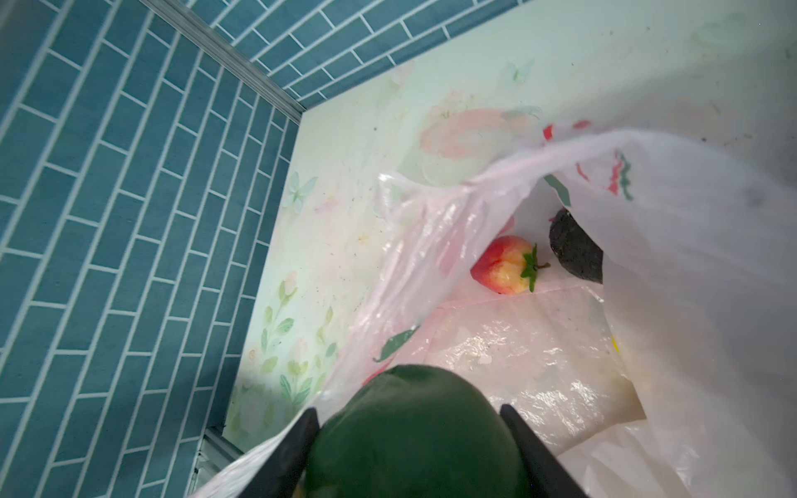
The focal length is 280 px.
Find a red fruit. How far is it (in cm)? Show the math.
Position in the image: (502, 263)
Opposite edges: (493, 290), (523, 239)
Apparent size = √((523 − 493)² + (290 − 239)²) = 59 px
Actual size ≈ 5.9 cm
Depth = focal length × actual size / apparent size = 280 × 5.9 / 59 = 28.0 cm
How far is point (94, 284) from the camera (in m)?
0.458
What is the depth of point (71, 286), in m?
0.438
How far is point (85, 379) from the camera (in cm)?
45.0
